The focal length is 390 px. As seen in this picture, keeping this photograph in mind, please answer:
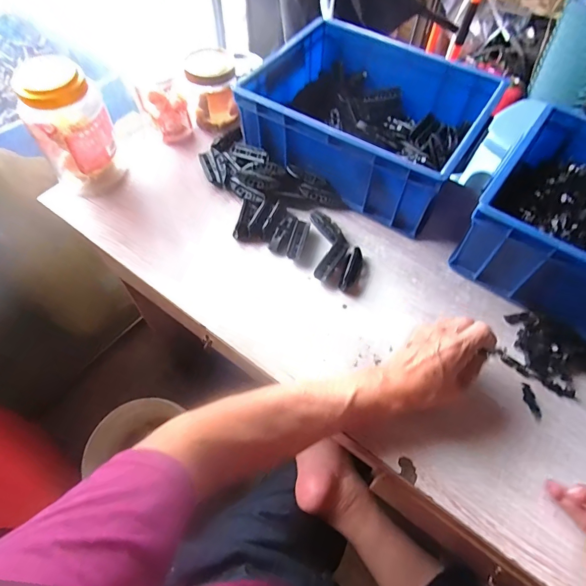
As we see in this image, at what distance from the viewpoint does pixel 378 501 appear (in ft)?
1.86

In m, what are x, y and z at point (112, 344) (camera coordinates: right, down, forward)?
(-0.579, 0.166, 1.247)

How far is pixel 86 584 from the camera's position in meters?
0.23

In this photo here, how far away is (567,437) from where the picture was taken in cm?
44.1

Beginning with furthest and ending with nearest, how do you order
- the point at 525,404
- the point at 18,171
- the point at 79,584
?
the point at 18,171
the point at 525,404
the point at 79,584

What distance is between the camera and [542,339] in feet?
1.64

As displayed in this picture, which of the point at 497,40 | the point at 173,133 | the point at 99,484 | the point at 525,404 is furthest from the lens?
the point at 497,40

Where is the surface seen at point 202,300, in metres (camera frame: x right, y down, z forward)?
(-0.125, 0.011, 0.532)

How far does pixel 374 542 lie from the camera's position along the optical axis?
1.801ft

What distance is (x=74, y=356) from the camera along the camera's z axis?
1.20 meters

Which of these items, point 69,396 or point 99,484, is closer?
point 99,484

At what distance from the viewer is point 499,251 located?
19.25 inches

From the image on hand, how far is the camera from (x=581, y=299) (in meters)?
0.47

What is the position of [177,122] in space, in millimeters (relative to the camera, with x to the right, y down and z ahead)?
(-201, -296, 674)

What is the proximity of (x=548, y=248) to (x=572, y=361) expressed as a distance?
15.3 centimetres

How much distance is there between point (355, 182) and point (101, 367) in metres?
1.04

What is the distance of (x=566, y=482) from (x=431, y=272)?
29.1 centimetres

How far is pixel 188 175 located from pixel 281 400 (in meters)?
0.47

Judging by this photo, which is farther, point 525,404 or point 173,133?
point 173,133

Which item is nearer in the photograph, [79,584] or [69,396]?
[79,584]

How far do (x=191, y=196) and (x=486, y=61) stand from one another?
5.106 ft

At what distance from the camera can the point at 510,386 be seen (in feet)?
1.55

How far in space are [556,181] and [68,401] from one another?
1.35m
